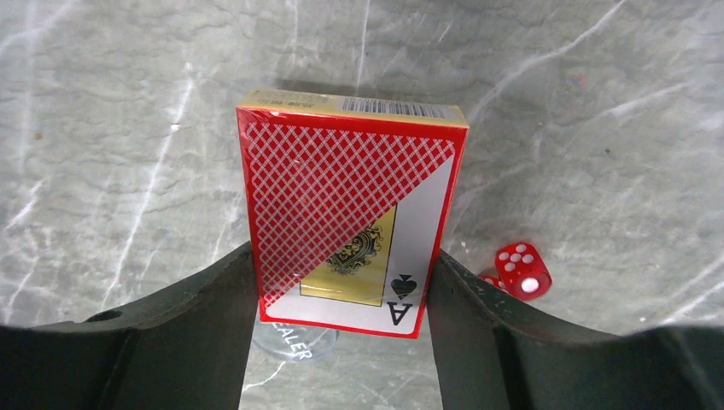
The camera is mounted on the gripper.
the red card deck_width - 6.3 cm
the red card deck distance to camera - 10.7 cm
